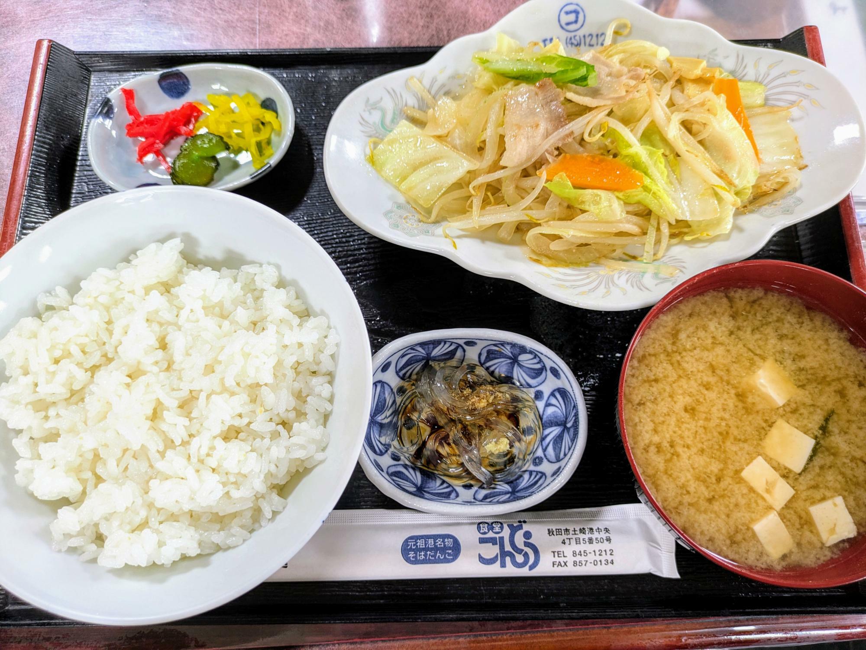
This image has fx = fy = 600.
Query: The cabbage leaf at 418,164 — how wide is it in reality? Tell me briefly.
Result: Somewhere near 4.0 centimeters.
Query: The blue and white patterned dish at 504,368 — how wide is it in reality? Tell me briefly.
Result: Somewhere near 9.0 centimeters.
Query: What is the length of the stir-fried vegetable dish at 590,151 at its widest or tallest, whichever is longer? Tell me briefly.
Result: Somewhere around 18.8 centimeters.
